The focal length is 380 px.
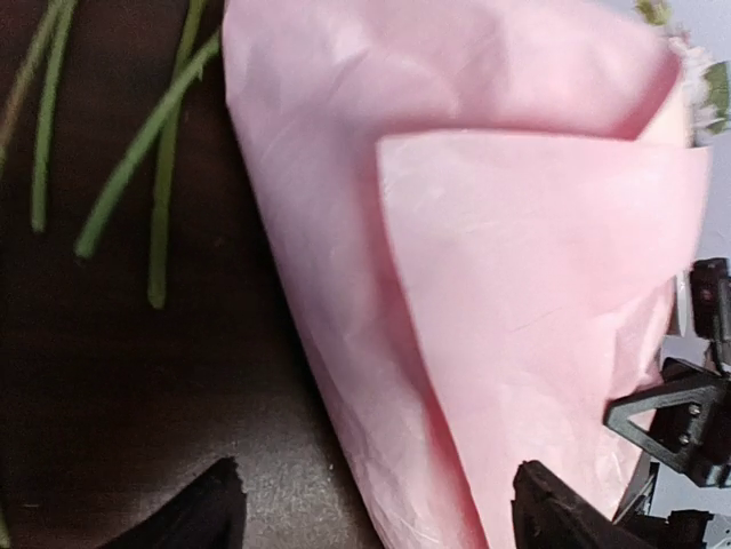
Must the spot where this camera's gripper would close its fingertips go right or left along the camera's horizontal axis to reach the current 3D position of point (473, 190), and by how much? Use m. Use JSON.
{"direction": "right", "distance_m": 0.031}

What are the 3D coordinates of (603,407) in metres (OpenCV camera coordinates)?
(0.137, 0.073, 0.195)

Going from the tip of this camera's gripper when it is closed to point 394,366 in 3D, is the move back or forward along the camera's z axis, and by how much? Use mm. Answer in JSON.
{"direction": "forward", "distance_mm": 34}

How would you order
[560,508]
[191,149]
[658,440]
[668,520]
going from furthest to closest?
[668,520]
[658,440]
[191,149]
[560,508]

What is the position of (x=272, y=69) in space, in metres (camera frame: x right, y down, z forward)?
(-0.036, -0.076, 0.117)

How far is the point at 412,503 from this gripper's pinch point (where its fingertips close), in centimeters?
5.4

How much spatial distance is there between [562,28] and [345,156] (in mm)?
94

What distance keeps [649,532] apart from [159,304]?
27.26 inches

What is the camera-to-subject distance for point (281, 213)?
12.5cm

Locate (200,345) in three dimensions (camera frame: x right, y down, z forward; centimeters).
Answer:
(-6.2, 2.1, 12.6)

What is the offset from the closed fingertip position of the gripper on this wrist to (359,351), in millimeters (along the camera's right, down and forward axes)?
(-6, -31, 33)

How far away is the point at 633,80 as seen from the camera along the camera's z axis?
0.349ft

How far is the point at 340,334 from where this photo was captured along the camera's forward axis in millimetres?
125

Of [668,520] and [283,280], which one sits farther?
[668,520]

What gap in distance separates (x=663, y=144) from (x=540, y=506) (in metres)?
0.136

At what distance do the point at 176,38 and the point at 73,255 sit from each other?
96mm

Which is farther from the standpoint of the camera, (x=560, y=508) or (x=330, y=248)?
(x=330, y=248)

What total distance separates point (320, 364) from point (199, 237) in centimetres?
6.3

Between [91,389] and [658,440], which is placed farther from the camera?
[658,440]

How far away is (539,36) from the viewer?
0.108 meters

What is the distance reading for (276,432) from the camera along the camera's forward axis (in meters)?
0.140

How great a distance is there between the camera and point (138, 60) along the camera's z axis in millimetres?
112

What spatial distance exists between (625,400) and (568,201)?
0.469ft

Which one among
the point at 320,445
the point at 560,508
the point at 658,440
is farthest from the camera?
the point at 658,440

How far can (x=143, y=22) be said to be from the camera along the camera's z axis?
11.2cm

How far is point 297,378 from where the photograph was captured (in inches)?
5.86

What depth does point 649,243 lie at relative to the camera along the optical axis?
0.143 meters
